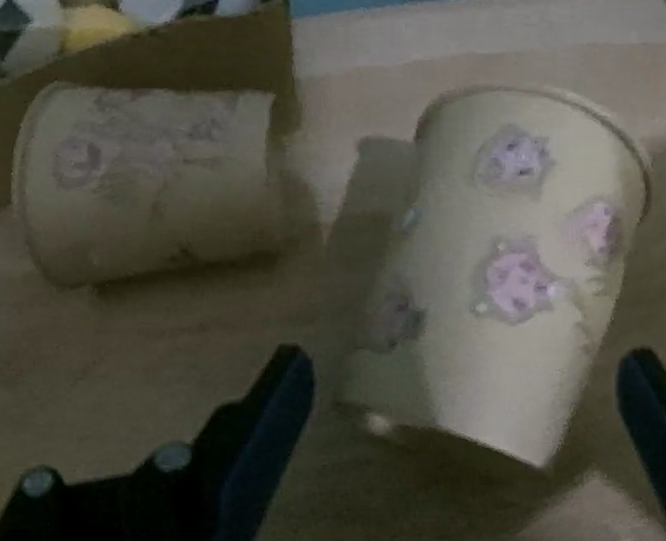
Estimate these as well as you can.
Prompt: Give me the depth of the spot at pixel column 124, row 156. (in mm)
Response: Roughly 139 mm.

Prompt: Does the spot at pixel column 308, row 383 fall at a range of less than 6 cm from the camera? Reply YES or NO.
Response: NO.

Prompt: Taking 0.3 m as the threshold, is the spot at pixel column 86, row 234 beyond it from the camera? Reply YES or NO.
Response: NO.

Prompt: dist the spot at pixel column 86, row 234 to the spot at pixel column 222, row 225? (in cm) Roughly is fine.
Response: Roughly 4 cm.

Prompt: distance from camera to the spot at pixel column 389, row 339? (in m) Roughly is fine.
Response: Roughly 0.10 m.

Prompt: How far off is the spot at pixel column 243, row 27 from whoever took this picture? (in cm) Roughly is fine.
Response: Roughly 17 cm.

